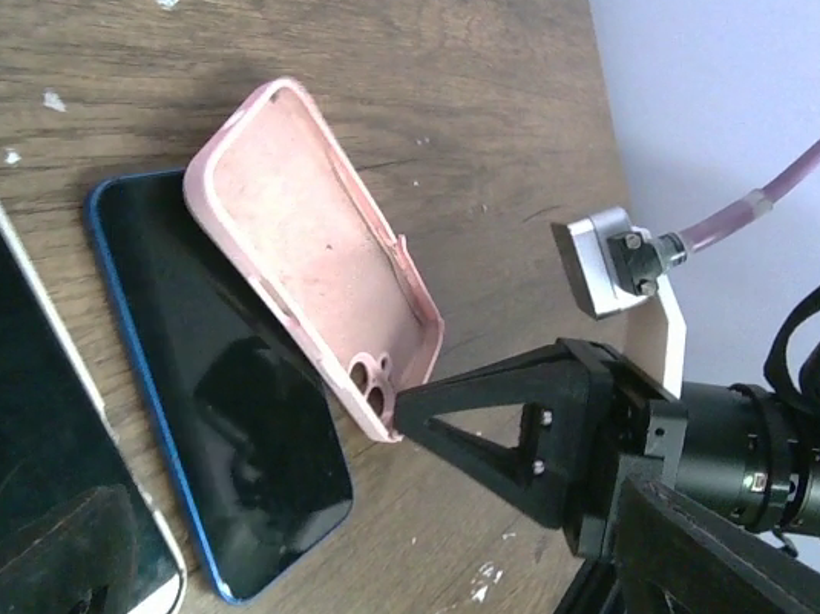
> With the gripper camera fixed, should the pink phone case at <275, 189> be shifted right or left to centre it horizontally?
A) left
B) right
B) right
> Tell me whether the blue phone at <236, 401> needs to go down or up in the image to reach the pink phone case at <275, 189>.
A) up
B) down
A) up
